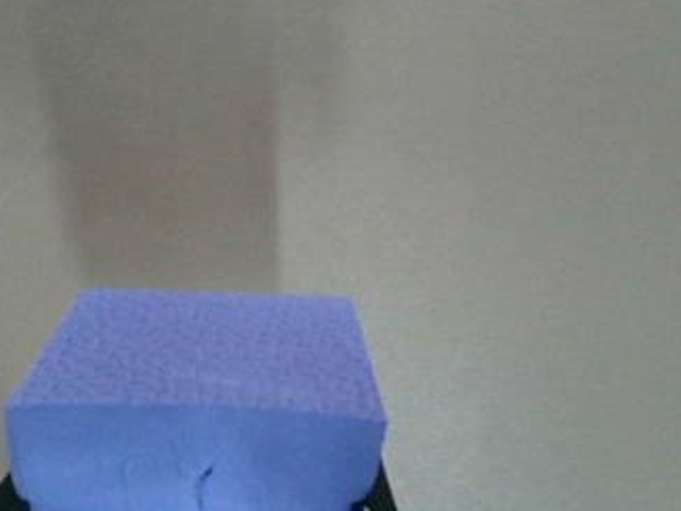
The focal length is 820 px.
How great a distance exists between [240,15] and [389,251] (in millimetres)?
90

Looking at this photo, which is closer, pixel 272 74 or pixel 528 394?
pixel 272 74

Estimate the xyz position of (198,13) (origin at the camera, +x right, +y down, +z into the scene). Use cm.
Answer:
(-4.5, -7.6, 25.0)

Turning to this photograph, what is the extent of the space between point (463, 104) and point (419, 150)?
20 millimetres

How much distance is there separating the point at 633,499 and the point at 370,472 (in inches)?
7.82

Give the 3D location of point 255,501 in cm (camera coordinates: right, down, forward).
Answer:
(-1.4, 3.9, 13.1)

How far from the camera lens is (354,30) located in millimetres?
256

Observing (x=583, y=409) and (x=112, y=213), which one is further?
(x=583, y=409)

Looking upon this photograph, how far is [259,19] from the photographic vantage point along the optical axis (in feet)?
0.827

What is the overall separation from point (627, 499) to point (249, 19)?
0.683ft

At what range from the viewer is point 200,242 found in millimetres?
265

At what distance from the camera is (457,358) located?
28.2cm

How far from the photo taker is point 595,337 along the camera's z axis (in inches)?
11.22

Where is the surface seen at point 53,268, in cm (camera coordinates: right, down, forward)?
(-9.5, 0.4, 26.2)

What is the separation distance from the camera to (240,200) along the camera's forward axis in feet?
0.865

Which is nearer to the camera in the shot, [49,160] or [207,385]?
[207,385]

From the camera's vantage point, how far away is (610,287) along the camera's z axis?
28.2cm

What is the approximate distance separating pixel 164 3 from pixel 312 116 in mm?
59

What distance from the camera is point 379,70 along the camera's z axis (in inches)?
10.20

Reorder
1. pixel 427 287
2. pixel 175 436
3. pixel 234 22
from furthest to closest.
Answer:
pixel 427 287 → pixel 234 22 → pixel 175 436

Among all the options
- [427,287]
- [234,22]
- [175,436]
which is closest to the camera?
[175,436]

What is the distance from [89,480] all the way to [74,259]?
14.7 centimetres

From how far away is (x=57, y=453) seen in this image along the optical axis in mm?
126
